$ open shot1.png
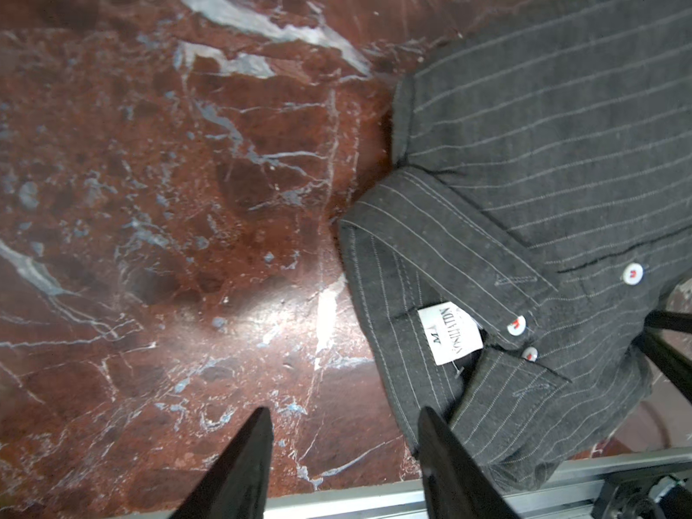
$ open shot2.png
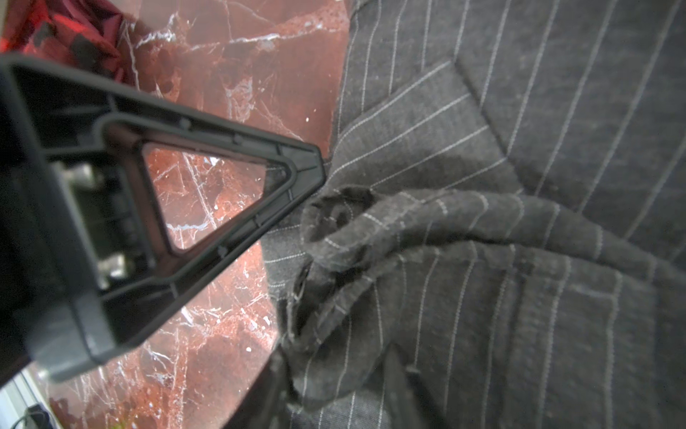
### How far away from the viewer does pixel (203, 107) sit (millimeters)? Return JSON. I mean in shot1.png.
{"estimate_mm": 119}

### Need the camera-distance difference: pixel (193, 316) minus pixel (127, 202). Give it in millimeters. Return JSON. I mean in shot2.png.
{"estimate_mm": 117}

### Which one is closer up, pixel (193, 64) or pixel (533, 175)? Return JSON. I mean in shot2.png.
{"estimate": "pixel (533, 175)"}

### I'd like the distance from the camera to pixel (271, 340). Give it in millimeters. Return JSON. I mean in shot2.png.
{"estimate_mm": 149}

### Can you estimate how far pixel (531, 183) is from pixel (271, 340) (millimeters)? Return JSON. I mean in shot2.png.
{"estimate_mm": 150}

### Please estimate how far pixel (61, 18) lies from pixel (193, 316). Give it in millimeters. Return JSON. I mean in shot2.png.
{"estimate_mm": 252}

